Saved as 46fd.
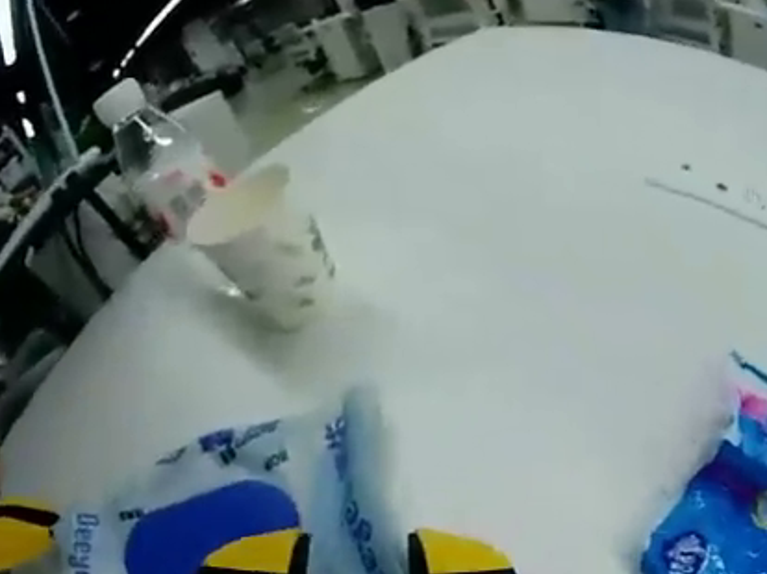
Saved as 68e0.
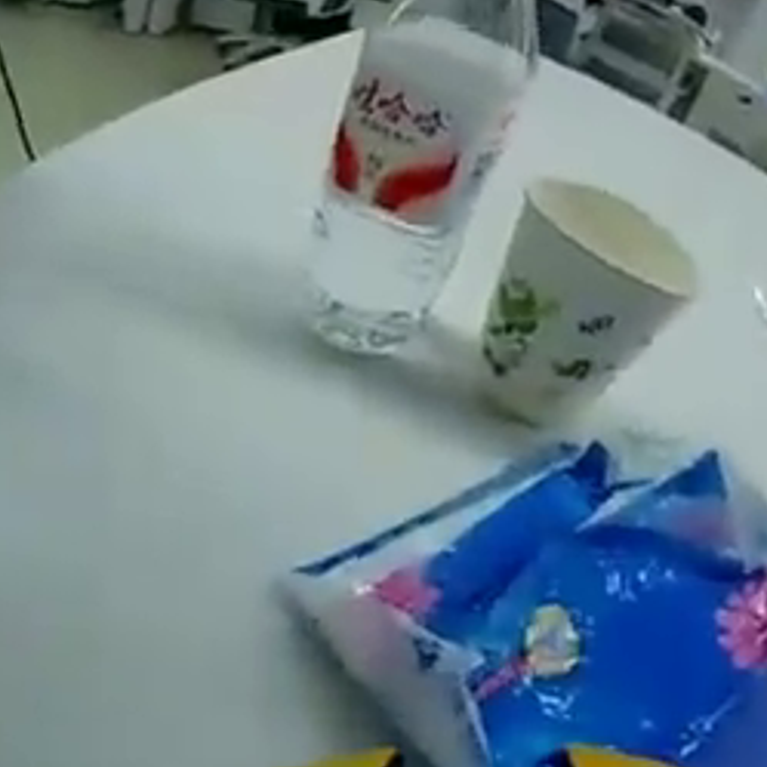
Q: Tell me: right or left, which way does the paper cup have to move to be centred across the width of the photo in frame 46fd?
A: Right
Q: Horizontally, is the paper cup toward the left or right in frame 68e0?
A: Right
